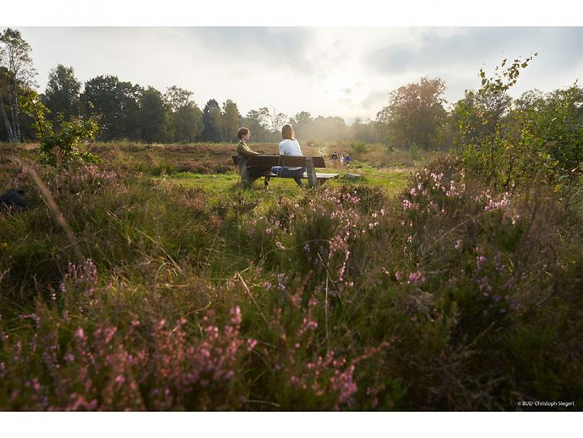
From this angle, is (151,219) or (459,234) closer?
(459,234)

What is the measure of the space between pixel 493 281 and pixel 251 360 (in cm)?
162

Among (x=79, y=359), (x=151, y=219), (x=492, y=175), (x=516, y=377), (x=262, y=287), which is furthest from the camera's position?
(x=492, y=175)

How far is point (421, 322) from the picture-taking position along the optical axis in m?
1.78

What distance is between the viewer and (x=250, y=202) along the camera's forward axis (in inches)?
191

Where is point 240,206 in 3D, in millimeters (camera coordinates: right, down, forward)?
(-794, -198, 4555)

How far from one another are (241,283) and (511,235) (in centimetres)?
213

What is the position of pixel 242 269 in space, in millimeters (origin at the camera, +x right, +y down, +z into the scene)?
(-502, 513, 2965)

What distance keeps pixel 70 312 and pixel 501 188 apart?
18.3 feet

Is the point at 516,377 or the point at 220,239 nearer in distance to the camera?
the point at 516,377

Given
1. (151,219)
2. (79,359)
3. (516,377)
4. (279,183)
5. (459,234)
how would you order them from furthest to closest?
1. (279,183)
2. (151,219)
3. (459,234)
4. (516,377)
5. (79,359)

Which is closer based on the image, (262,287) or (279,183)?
(262,287)

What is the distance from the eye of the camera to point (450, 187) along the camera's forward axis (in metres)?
3.66

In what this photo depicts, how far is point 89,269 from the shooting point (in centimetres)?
224

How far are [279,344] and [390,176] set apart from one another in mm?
13046

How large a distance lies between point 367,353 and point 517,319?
1126 mm

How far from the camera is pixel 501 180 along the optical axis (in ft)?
16.1

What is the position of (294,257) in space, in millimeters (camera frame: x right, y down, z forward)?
(27, 370, 2809)

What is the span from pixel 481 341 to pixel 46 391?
2213 mm

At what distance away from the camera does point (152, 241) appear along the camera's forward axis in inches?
121

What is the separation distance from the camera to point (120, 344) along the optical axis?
1329 mm

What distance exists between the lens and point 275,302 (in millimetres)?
2199

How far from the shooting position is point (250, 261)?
104 inches
